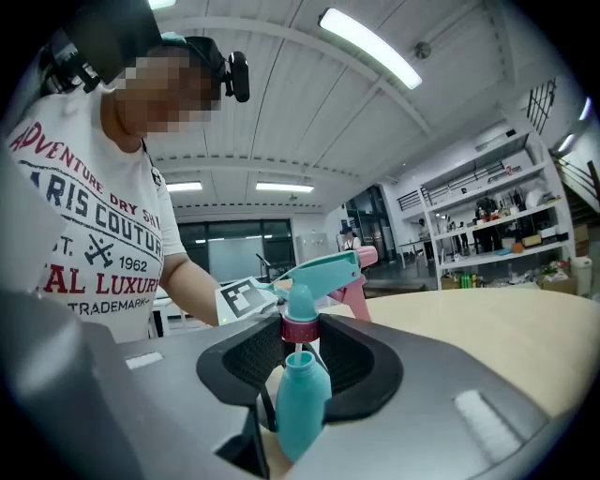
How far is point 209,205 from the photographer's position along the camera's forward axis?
344.1 cm

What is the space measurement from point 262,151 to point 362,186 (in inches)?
98.14

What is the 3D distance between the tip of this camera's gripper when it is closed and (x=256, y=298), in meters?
0.111

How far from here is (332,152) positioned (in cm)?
231.7

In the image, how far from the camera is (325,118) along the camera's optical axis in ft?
5.240

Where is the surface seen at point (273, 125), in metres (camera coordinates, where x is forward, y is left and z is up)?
(1.618, 0.374, 1.665)

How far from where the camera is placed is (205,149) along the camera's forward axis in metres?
1.720

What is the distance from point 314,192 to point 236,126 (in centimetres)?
262.5

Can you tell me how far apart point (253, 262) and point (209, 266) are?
128.4 cm

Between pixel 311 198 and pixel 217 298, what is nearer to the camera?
pixel 217 298

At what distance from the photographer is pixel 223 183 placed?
2.685m

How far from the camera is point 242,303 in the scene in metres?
0.181

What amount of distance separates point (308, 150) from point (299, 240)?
242.3 centimetres

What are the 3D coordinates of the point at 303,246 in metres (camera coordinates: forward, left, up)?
(3.936, -0.090, -0.052)

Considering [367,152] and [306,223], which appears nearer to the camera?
[367,152]

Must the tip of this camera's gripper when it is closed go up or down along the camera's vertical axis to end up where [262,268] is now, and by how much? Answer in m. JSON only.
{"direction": "down", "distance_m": 0.682}

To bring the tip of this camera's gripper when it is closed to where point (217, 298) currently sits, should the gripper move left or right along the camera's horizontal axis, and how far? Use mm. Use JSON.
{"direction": "left", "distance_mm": 108}

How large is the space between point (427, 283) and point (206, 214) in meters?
5.404

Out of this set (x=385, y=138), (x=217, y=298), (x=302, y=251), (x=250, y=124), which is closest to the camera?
(x=217, y=298)

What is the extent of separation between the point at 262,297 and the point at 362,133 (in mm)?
2763

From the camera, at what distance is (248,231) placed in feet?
13.818

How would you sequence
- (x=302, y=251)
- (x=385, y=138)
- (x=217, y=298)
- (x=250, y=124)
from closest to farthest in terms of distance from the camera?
(x=217, y=298) < (x=250, y=124) < (x=385, y=138) < (x=302, y=251)

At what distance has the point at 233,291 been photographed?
194 millimetres

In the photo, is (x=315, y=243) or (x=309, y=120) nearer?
(x=309, y=120)

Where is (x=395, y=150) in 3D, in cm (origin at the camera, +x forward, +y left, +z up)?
(225.1, -193.4, 191.1)

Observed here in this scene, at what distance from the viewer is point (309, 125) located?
66.73 inches

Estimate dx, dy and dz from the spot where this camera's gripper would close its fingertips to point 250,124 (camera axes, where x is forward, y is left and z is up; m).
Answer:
(1.418, 0.661, 1.684)
